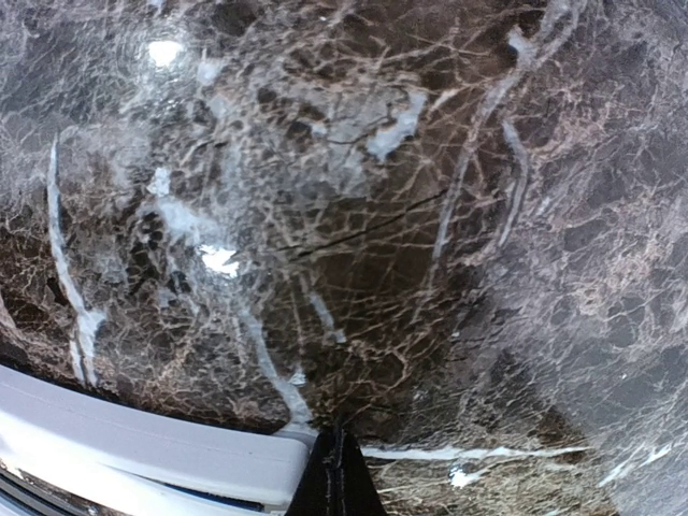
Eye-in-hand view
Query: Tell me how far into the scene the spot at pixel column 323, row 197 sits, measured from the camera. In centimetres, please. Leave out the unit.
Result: 7.0
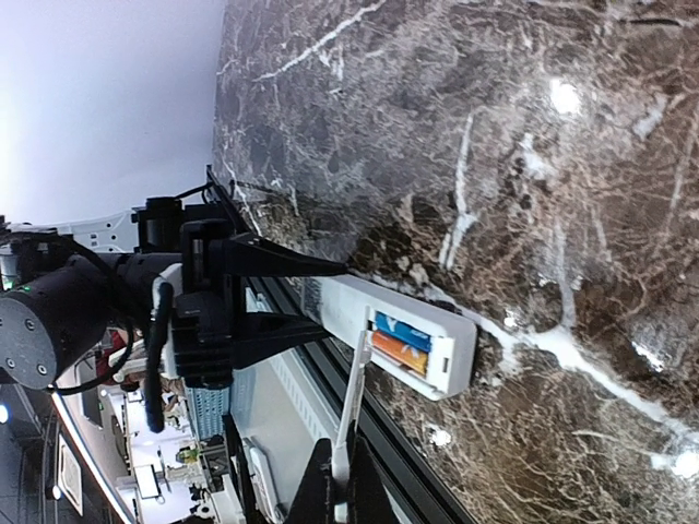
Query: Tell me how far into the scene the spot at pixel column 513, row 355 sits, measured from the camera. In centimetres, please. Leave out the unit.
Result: 13.8
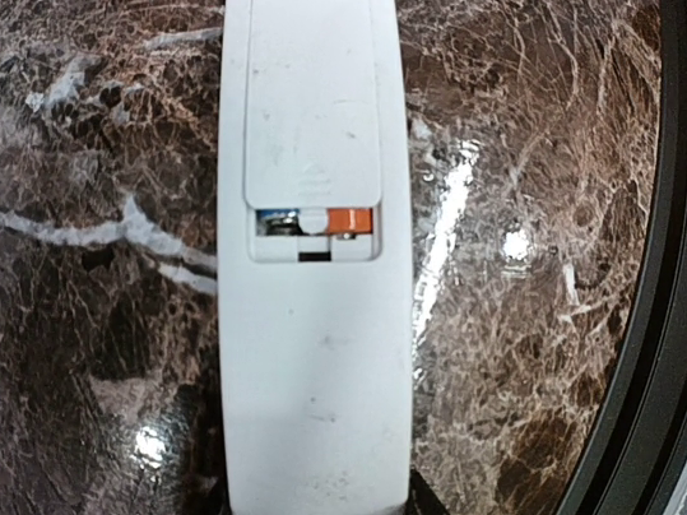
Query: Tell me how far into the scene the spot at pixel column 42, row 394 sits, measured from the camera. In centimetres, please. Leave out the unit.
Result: 8.7
